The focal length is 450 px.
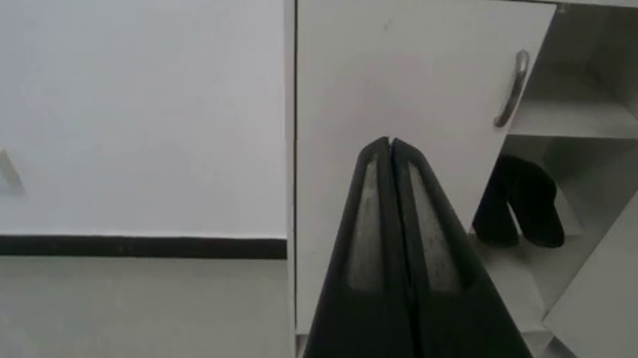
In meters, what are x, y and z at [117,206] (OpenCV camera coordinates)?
(-0.372, 0.050, 0.862)

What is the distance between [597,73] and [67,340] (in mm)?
985

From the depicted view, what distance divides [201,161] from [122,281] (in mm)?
321

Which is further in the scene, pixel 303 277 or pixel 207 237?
pixel 207 237

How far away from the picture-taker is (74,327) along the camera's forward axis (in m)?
0.853

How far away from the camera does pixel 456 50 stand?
376 mm

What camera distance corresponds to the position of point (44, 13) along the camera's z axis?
0.623m

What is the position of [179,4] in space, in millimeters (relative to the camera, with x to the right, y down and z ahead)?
(-186, -233, 609)

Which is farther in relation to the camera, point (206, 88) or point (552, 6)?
point (206, 88)

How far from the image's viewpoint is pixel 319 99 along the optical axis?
40.2cm

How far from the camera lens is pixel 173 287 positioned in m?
0.905

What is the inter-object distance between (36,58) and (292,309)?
0.512m

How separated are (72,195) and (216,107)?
1.130 feet

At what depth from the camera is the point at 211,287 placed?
906 mm

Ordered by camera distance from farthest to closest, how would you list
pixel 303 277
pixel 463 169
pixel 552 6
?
pixel 303 277 > pixel 463 169 > pixel 552 6

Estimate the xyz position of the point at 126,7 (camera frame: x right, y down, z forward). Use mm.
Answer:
(-255, -230, 615)

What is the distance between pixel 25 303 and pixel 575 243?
97.9cm

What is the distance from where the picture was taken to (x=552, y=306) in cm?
72.8

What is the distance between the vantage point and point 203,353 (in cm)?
82.0

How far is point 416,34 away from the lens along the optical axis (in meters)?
0.366

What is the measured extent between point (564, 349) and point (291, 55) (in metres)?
0.817

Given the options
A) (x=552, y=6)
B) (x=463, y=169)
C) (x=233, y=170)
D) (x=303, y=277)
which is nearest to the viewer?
(x=552, y=6)

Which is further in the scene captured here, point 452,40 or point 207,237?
point 207,237
